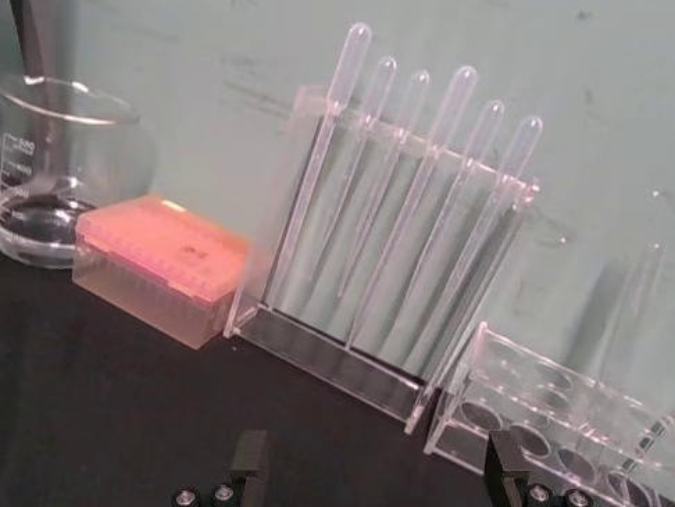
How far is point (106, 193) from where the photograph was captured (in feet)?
1.323

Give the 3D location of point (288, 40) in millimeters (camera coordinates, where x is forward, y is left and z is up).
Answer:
(396, 35, 151)

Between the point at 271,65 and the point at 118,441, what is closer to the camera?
the point at 118,441

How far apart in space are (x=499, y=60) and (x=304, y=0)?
14.0 cm

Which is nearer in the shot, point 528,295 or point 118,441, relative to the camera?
point 118,441

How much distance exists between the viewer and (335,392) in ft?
1.271

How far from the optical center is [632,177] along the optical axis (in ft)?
1.147

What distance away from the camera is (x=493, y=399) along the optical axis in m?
0.394

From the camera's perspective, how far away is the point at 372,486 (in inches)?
12.58

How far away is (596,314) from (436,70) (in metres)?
0.205

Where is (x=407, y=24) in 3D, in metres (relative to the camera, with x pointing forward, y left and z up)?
(0.366, -0.047, 0.152)

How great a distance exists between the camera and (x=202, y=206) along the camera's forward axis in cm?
45.9

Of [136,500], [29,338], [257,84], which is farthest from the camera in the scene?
[257,84]

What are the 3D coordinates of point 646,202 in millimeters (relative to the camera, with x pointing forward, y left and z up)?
(351, -202, 34)

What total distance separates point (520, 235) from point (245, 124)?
0.728ft

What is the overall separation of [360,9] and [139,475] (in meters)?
0.316

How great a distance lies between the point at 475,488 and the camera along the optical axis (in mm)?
347

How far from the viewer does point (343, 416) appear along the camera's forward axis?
14.46 inches

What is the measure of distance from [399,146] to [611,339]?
0.205 meters

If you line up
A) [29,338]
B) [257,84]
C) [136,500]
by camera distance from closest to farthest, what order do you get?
[136,500]
[29,338]
[257,84]

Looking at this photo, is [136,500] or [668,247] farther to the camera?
[668,247]

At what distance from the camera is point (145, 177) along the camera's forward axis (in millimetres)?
468

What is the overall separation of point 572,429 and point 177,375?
267 millimetres
